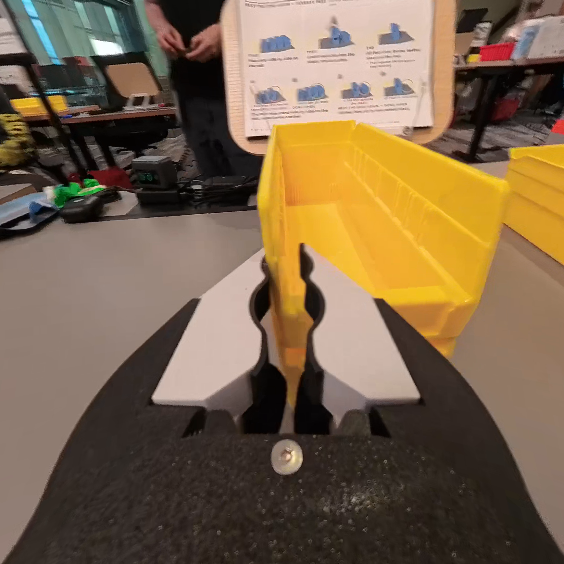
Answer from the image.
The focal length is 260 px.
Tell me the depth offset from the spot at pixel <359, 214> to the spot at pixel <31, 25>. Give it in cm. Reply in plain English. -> 440.2 cm, approximately.
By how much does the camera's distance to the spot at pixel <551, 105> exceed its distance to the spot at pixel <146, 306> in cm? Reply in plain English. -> About 346.6 cm further away.
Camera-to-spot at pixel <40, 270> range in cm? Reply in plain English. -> 41.0 cm from the camera.
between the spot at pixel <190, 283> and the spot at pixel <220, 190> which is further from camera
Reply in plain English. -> Probably the spot at pixel <220, 190>.
